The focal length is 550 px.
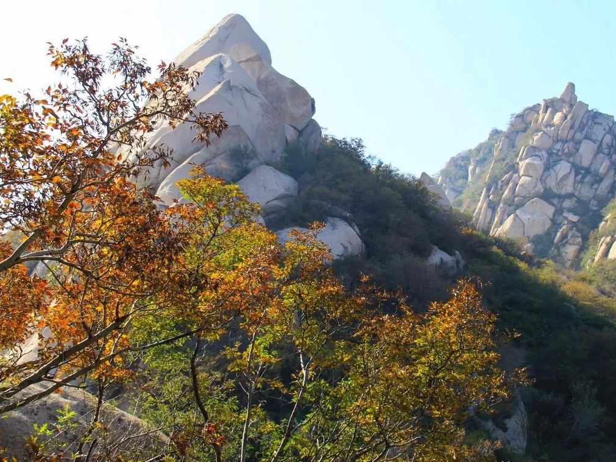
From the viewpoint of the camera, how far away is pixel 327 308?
27.2 ft

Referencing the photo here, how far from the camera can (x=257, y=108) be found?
116 ft

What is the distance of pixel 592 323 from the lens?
2878 centimetres

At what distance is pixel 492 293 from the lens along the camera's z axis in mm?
28948

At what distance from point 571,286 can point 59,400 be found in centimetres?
3395

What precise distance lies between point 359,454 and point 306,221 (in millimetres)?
19012

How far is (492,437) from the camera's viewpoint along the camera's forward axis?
18397 mm

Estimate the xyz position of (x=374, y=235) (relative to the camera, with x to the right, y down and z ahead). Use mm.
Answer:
(3649, 251, 30411)

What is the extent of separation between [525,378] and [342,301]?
3.70m

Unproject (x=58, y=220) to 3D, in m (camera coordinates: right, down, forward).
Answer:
(-2.12, -0.09, 4.76)

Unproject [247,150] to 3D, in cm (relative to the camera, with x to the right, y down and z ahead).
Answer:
(-350, -460, 3196)

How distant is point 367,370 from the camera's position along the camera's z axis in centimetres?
806

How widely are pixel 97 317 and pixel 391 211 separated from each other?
89.5 ft

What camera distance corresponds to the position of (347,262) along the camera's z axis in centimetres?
2518

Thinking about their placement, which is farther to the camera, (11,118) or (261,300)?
(261,300)

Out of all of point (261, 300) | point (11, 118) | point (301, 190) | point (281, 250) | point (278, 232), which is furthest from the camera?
point (301, 190)

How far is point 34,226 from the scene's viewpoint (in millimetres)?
4708

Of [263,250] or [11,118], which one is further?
[263,250]

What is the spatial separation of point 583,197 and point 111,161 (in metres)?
70.8

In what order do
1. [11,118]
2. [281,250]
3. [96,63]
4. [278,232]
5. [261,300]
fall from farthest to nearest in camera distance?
[278,232]
[281,250]
[261,300]
[96,63]
[11,118]

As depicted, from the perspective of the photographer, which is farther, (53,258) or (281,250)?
(281,250)

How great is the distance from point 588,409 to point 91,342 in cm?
2200

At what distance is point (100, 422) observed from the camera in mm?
6963
